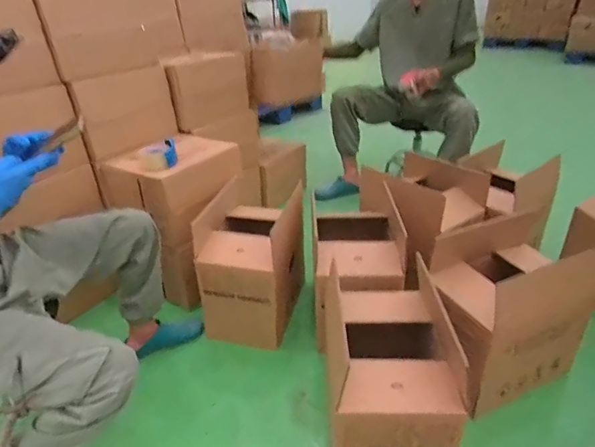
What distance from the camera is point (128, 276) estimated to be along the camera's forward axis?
1170 mm

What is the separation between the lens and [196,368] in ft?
4.160

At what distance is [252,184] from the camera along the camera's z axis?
2064 mm

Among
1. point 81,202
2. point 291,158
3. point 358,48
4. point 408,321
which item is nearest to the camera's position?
point 408,321

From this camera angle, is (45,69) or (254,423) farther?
(45,69)

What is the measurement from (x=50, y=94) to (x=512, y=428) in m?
1.612

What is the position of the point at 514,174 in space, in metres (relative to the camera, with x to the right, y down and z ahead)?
(0.832, -0.186, 1.658)

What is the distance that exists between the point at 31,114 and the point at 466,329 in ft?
4.545

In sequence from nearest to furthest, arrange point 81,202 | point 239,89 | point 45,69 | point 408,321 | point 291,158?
point 408,321, point 45,69, point 81,202, point 239,89, point 291,158

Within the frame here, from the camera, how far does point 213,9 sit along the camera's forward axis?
1.949 metres

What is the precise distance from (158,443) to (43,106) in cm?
104.0

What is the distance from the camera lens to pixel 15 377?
0.774 m

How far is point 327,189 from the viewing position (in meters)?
2.374

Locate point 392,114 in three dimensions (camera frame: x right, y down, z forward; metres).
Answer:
(0.464, -0.530, 2.109)

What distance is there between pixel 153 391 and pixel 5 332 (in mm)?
470

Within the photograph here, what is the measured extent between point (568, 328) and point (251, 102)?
4.824ft

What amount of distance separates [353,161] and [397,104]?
33.9 centimetres

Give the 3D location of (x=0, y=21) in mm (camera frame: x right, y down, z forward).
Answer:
(-842, -571, 1226)

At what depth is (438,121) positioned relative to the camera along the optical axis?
186.1cm

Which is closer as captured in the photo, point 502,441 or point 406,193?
point 502,441

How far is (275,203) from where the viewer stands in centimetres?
208.5

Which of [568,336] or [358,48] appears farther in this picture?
[358,48]

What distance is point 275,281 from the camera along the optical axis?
1250 millimetres
